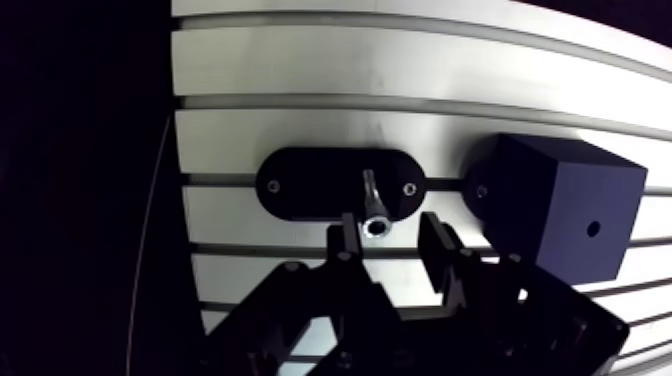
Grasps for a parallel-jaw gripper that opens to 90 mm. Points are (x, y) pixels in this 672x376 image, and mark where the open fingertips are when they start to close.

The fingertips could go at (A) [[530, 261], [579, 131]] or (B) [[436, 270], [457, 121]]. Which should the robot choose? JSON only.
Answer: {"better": "A", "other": "misses"}

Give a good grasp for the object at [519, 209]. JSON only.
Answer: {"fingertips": [[536, 269], [567, 132]]}

